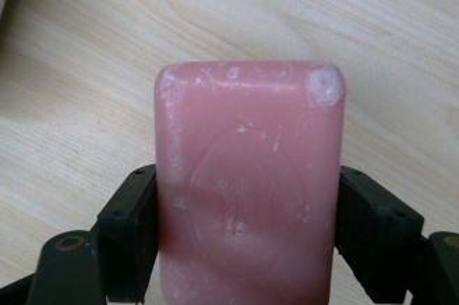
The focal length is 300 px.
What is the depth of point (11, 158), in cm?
16.8
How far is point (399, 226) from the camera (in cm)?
6.7
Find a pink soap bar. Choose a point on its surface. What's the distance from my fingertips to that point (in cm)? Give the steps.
Where the fingertips would meet: at (241, 184), depth ≈ 11.2 cm
Pink soap bar: at (249, 114), depth ≈ 7.5 cm
Forward = object depth - fingertip depth = 7.5 - 11.2 = -3.7 cm
Right of the fingertips ≈ -0.1 cm
Down from the fingertips ≈ -1.9 cm
Total distance = √(forward² + right² + down²) = √((-3.7)² + (-0.1)² + (-1.9)²) = 4.2 cm
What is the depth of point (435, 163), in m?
0.145
